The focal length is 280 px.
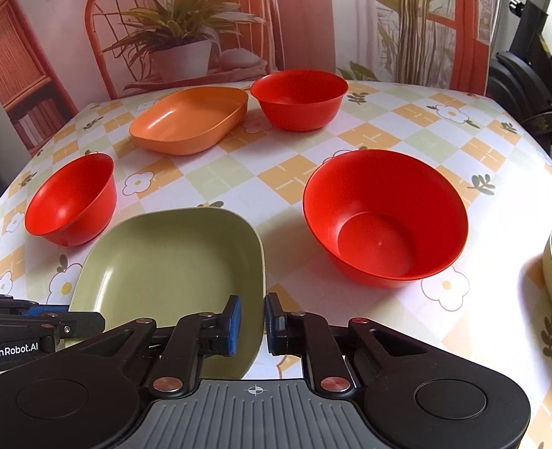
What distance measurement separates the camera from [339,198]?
224 millimetres

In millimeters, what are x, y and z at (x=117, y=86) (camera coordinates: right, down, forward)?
(-380, -344, 559)

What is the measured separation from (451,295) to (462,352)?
45 mm

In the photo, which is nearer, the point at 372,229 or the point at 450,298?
the point at 450,298

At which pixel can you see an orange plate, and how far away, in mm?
(189, 120), 376 mm

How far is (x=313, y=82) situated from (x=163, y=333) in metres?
0.363

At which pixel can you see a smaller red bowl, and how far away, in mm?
(71, 200), 271 mm

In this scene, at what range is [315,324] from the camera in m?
0.091

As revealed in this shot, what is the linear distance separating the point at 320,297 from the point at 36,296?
27.7 centimetres

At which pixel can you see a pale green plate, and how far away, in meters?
(174, 265), 0.190 meters

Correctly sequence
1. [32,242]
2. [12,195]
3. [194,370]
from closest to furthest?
[194,370]
[32,242]
[12,195]

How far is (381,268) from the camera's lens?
0.203 meters

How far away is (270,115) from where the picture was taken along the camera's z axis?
31.4 cm

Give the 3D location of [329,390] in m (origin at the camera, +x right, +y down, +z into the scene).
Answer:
(0.012, 0.036, 0.054)

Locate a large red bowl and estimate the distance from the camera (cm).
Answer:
(383, 219), 23.0 cm

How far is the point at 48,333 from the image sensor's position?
0.343 feet

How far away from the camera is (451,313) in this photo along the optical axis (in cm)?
17.3

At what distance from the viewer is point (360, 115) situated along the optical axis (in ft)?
1.152

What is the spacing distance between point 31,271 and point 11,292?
0.039 m

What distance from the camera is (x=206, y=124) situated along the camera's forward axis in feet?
1.190

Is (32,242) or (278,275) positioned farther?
(32,242)
